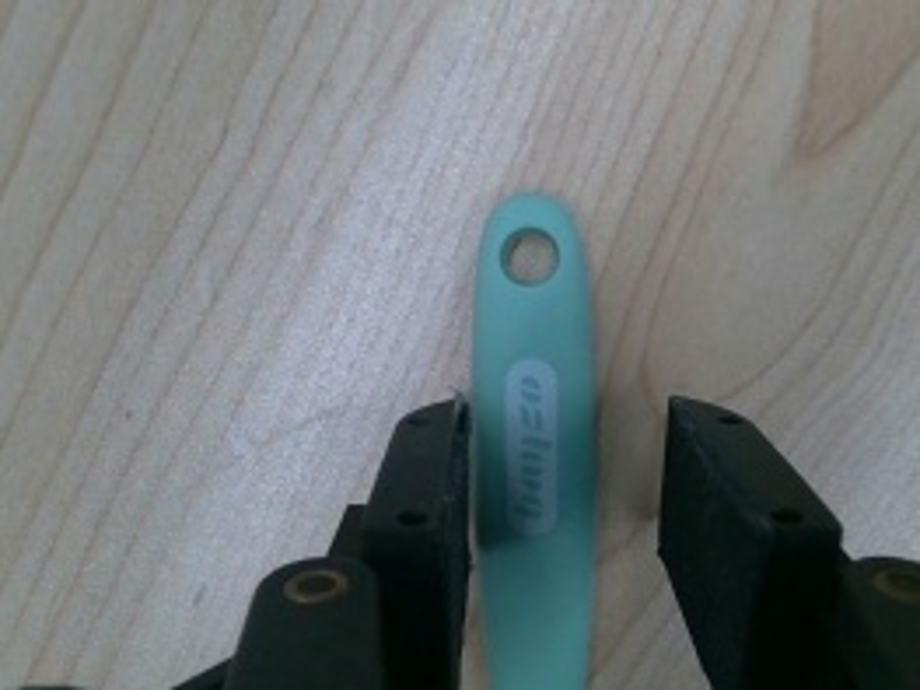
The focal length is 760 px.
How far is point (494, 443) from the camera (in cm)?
8.9
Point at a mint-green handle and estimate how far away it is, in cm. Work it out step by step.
Location: (533, 390)
Opposite edges: (477, 516), (592, 516)
Size in pixels = 592 - 477 = 115 px
Real size ~ 1.4 cm
Distance from the camera = focal length * real size / size in pixels = 760 * 1.4 / 115 = 9.3 cm
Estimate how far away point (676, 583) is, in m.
0.09
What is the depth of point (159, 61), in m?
0.10
